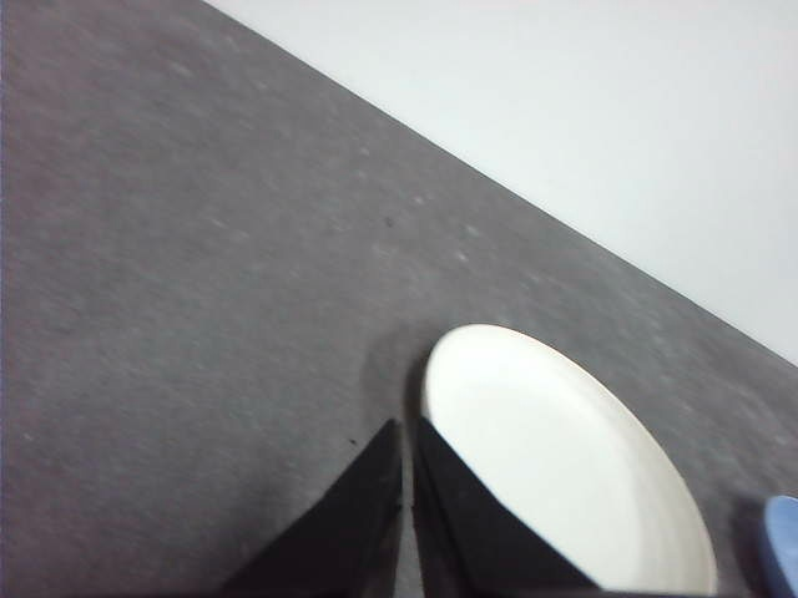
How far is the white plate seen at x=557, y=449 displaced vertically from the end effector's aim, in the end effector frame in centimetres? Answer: Down 15.1 cm.
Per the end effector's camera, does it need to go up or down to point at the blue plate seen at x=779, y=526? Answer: Down.
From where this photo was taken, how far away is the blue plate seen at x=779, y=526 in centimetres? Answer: Roughly 42.9 cm.
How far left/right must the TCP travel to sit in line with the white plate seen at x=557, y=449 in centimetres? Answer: Right 9.7 cm.
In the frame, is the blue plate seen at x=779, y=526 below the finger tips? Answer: Yep.
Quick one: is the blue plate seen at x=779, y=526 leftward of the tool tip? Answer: Nope.
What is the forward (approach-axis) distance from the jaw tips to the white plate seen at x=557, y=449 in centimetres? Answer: Roughly 20.9 cm.
